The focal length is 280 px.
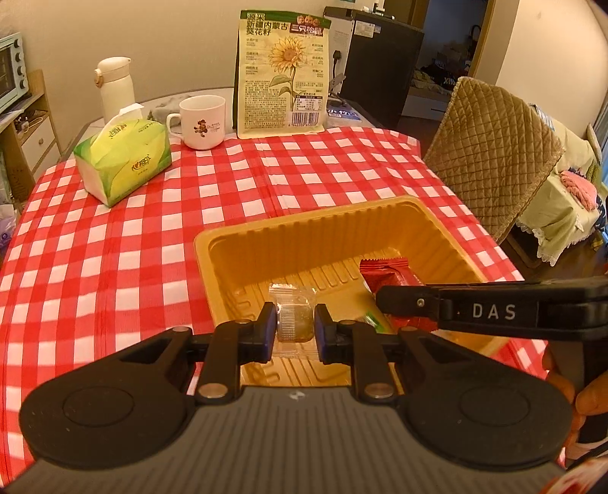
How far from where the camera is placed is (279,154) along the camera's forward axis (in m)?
0.492

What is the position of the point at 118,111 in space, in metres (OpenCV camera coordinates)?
(-0.320, -0.232, 0.396)

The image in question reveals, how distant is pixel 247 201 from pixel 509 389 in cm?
37.7

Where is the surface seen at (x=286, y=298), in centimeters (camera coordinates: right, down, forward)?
(-0.6, 3.1, 15.0)

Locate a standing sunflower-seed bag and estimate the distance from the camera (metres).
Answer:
[283,72], 0.486 metres

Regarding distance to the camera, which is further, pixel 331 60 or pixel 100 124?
pixel 331 60

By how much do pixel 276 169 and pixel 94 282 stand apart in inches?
12.73

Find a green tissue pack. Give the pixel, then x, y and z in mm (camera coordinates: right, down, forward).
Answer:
(121, 159), at (-246, -114, 333)

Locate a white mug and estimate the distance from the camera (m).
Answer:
(201, 121), 0.432 m

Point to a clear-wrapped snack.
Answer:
(293,315)

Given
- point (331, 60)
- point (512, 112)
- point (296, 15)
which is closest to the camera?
point (296, 15)

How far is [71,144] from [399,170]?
0.735 metres

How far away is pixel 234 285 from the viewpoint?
0.287 meters

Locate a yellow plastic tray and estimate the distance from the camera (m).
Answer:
(266,239), 0.278 m

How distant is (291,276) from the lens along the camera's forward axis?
0.315 m

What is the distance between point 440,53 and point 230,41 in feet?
12.562

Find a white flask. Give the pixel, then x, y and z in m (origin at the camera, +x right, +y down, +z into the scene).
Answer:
(114,87), at (-0.317, -0.266, 0.364)

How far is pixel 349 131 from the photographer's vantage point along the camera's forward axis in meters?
0.585

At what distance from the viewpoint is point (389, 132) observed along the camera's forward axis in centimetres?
62.5

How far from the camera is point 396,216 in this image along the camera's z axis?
1.120 ft

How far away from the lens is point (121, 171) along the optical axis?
339 mm

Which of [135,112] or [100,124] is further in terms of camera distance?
[100,124]

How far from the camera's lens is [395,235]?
35.5 centimetres
